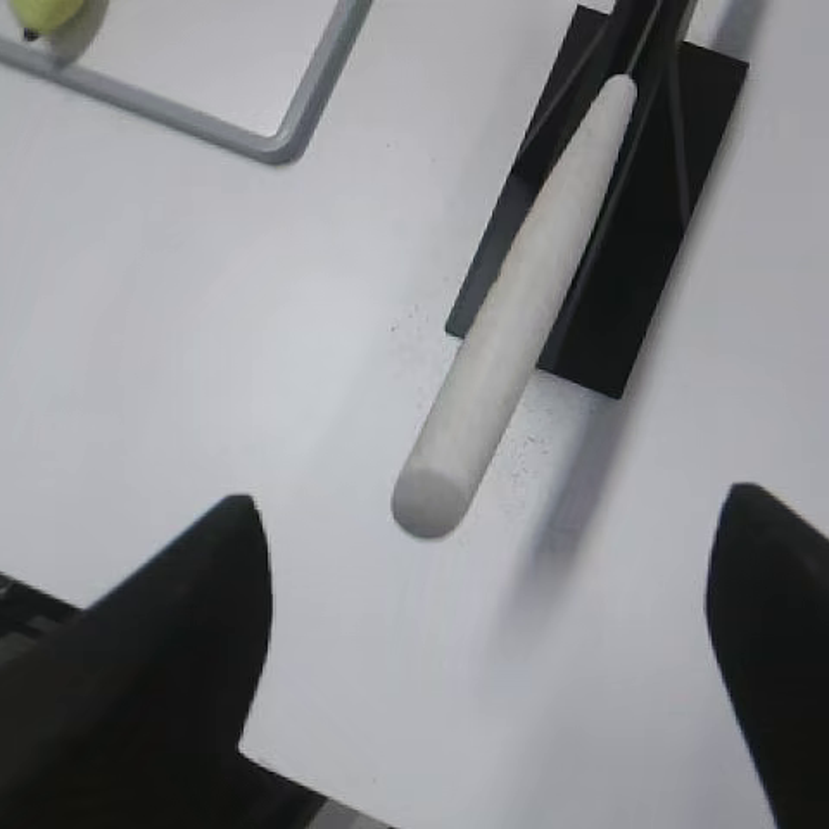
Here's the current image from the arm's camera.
Moving sideways at a steady speed, the stand at x=664, y=223 would exit the picture slowest by heading which way, left or right?
A. right
B. left
B. left
In a per-half count of items, which half's total, left or right, does the stand at x=664, y=223 add to?
A. left
B. right
B. right
